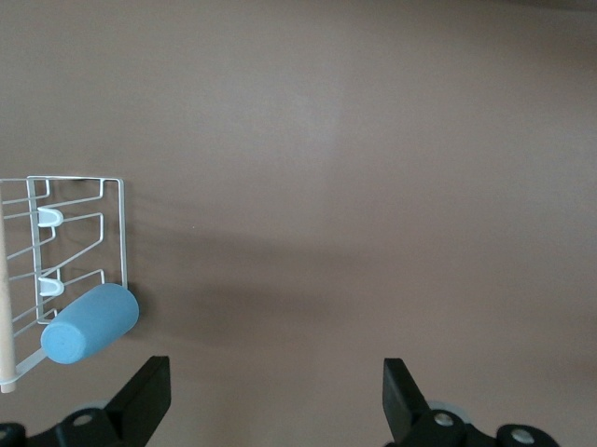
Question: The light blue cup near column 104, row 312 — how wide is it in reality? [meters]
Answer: 0.069 m

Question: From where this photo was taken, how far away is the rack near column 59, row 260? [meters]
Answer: 0.554 m

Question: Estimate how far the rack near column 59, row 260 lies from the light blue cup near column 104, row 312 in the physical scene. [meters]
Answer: 0.167 m

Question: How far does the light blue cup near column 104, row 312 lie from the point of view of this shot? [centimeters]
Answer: 45.8 cm

